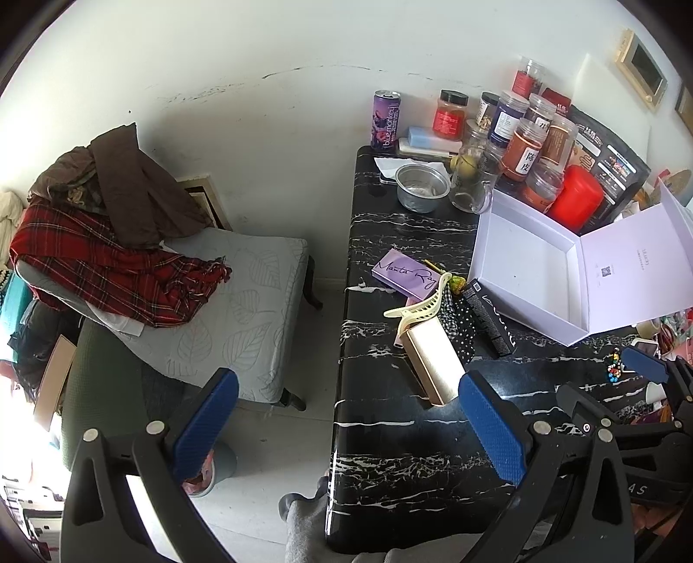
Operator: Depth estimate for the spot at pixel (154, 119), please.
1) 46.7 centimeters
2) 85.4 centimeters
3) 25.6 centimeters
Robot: 1) 46.7 centimeters
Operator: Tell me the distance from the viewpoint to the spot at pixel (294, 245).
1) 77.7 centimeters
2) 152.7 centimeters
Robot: 1) 77.7 centimeters
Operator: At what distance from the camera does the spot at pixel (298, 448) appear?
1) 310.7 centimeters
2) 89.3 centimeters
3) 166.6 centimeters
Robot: 2) 89.3 centimeters
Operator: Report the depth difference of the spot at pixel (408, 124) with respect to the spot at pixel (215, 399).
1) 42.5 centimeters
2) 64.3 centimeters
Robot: 1) 42.5 centimeters
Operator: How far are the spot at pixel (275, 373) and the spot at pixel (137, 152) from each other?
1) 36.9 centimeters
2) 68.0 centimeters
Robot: 2) 68.0 centimeters
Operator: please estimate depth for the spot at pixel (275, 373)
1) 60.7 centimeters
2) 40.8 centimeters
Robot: 1) 60.7 centimeters
